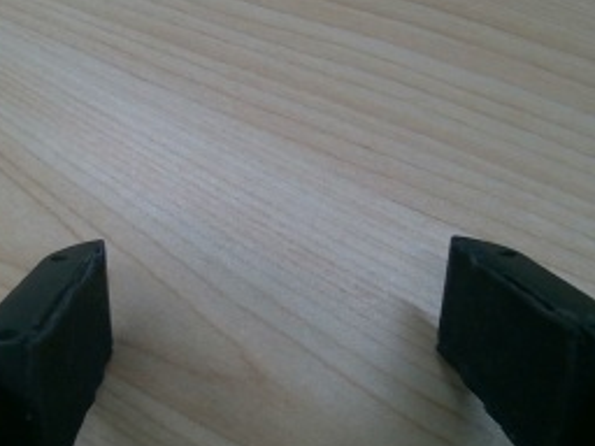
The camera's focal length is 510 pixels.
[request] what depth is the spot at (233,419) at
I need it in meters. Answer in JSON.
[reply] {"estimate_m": 0.097}
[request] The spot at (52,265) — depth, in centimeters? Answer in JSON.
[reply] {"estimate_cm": 7.5}
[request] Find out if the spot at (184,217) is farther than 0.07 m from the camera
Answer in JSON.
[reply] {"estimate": true}
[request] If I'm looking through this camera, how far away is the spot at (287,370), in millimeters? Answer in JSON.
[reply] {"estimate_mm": 103}
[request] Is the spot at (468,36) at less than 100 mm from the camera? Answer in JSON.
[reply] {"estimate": false}
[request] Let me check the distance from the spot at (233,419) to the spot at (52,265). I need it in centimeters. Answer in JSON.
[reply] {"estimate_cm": 4.6}
